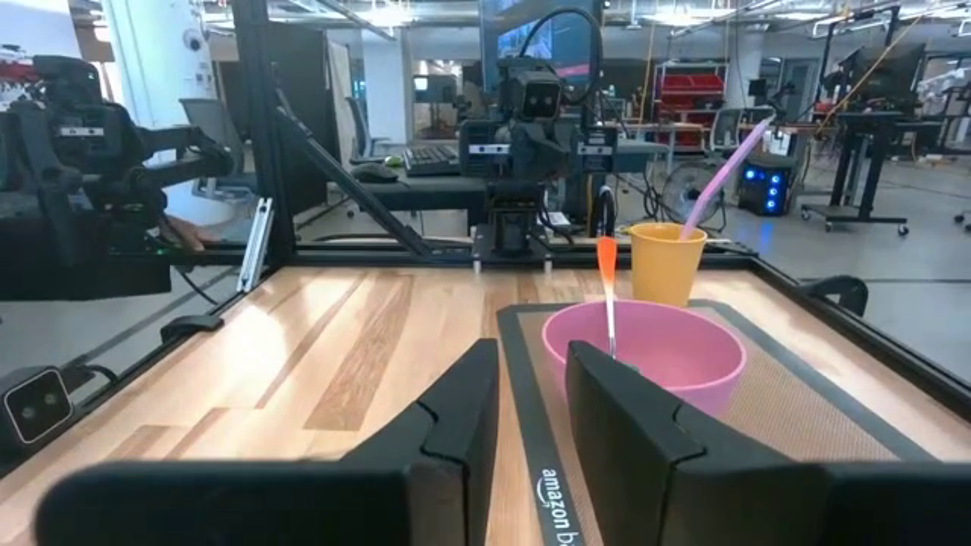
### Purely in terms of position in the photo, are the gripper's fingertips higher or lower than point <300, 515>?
higher

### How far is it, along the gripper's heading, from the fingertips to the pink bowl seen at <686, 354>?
~27.2 centimeters

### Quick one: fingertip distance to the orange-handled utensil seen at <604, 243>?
~38.2 centimeters

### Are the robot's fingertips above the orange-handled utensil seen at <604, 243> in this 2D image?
no

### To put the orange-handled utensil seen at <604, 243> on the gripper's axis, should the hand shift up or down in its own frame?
down

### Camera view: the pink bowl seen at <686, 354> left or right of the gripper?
right

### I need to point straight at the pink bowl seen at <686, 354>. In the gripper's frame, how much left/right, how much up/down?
right by 15.8 centimeters, down by 15.3 centimeters

